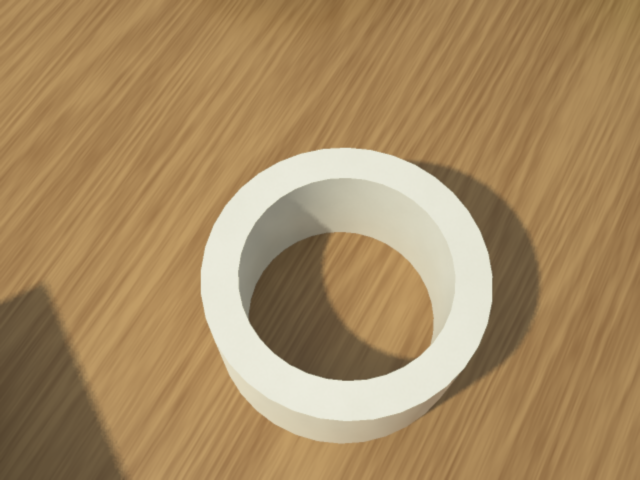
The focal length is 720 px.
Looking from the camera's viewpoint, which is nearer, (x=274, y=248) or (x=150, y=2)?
(x=274, y=248)

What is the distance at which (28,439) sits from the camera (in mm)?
275

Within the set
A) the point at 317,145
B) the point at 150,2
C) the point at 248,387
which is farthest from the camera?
the point at 150,2

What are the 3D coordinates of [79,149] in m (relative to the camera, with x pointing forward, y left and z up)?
(0.327, 0.109, 0.041)

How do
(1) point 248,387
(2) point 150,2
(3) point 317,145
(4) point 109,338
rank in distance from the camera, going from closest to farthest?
(1) point 248,387 < (4) point 109,338 < (3) point 317,145 < (2) point 150,2

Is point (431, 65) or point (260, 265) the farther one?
point (431, 65)

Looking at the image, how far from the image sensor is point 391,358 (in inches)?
11.40

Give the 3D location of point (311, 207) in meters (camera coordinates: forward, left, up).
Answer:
(0.286, 0.003, 0.013)

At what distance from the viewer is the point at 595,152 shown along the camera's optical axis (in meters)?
0.330

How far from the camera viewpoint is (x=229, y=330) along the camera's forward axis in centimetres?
24.4

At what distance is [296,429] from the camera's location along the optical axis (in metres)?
0.265

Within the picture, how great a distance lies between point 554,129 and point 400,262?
0.100m

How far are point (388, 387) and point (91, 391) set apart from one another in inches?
4.78

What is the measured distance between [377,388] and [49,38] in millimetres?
240

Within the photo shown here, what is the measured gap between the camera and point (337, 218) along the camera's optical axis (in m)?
0.300

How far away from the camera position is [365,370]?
0.287 metres

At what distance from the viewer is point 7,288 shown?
29.9 centimetres

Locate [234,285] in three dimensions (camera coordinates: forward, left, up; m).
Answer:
(0.250, 0.030, -0.016)

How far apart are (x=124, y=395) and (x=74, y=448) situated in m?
0.026

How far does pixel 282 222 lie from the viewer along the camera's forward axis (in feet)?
0.931

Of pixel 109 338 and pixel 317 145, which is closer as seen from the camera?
pixel 109 338

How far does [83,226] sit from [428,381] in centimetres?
16.5

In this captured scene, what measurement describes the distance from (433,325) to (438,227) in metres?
0.053
